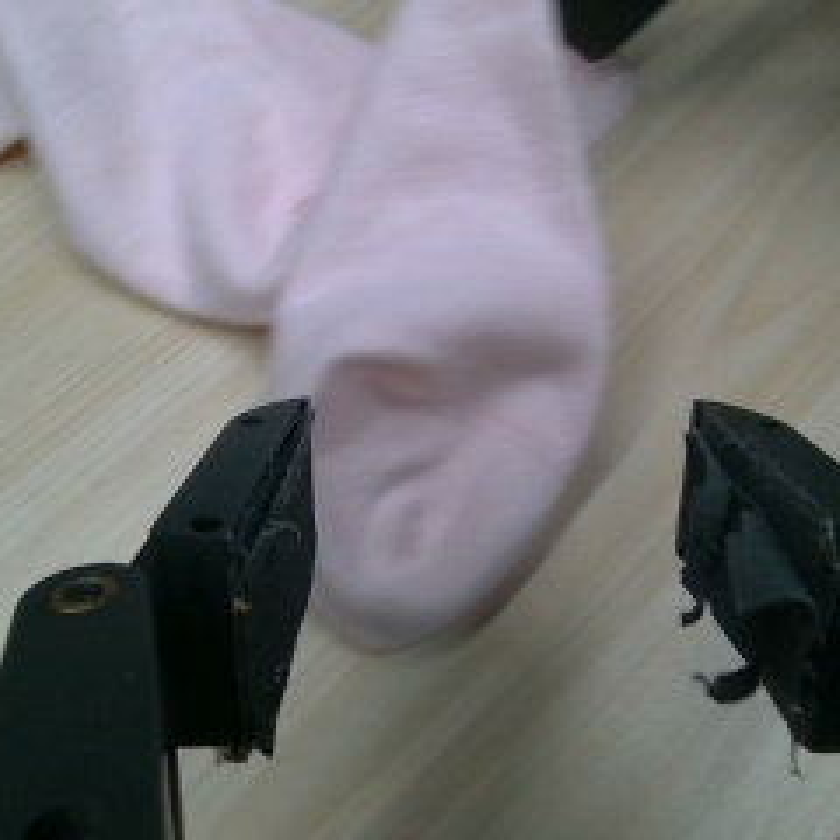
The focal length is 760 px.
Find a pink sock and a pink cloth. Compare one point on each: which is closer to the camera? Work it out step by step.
Pink sock: at (442, 341), depth ≈ 12.8 cm
Pink cloth: at (229, 124), depth ≈ 17.3 cm
Depths: 12.8 < 17.3
Closer: pink sock
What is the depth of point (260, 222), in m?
0.166
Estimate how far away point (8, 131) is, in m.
0.177
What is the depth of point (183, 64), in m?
0.175
